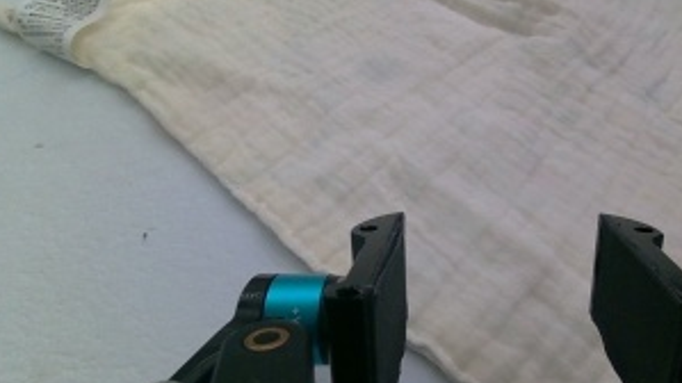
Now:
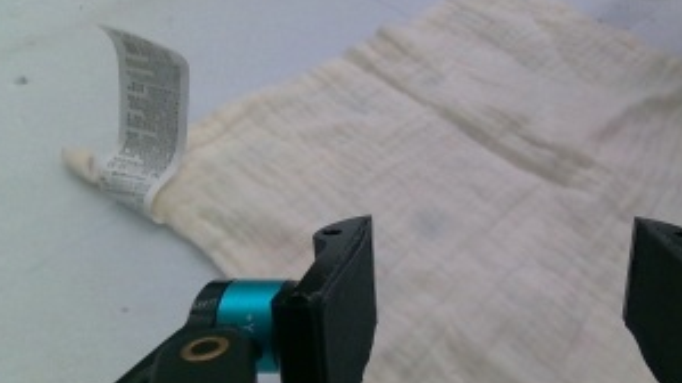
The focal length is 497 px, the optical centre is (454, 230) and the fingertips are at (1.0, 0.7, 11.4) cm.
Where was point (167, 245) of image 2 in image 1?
[93, 89]
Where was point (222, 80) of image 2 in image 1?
out of view
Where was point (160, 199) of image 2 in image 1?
[83, 41]
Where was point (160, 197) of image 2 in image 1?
[83, 39]
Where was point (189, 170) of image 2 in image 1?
[120, 22]
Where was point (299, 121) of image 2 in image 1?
out of view
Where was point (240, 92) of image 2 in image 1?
out of view
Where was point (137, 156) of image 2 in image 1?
[60, 1]
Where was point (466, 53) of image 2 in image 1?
out of view
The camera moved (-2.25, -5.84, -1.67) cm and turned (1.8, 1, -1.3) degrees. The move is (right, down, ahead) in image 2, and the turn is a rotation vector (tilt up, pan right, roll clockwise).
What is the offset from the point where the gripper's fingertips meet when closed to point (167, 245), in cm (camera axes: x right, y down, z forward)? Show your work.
Match in image 1: (93, 89)
Lens distortion: small
With the camera's turn undone = (93, 89) rotated by (-1.8, -1, 1.3) degrees = (86, 96)
Disparity in y = 96 - 245 = -149 px
Pixels from centre = 96 - 230 = -134 px
Depth = (focal length * move down - pixels from centre * move ahead) / disparity = (497 * (-5.84) - (-134) * (-1.67)) / (-149) = (-2902.48 - 223.78) / (-149) = -3126.26 / (-149) = 21.0 cm
Right of the camera = (x - centre x) * depth / focal length = (167 - 454) * 21.0 / 497 = -12.1 cm
Down from the camera = (y - centre y) * depth / focal length = (245 - 230) * 21.0 / 497 = 0.6 cm
From the fingertips = (right, down, depth) - fingertips = (-12.1, 0.6, 21.0) - (1.0, 0.7, 11.4) = (-13.1, -0.1, 9.6) cm
Between the fingers? no
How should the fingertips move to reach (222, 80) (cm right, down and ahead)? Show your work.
Match in image 1: out of view, so can't triangulate
Estimated depth ≈ 26.7 cm
Right of the camera = (x - centre x) * depth / focal length = (222 - 454) * 26.7 / 497 = -12.5 cm
Down from the camera = (y - centre y) * depth / focal length = (80 - 230) * 26.7 / 497 = -8.1 cm
From the fingertips = (right, down, depth) - fingertips = (-12.5, -8.1, 26.7) - (1.0, 0.7, 11.4) = (-13.5, -8.8, 15.3) cm
Between the fingers? no
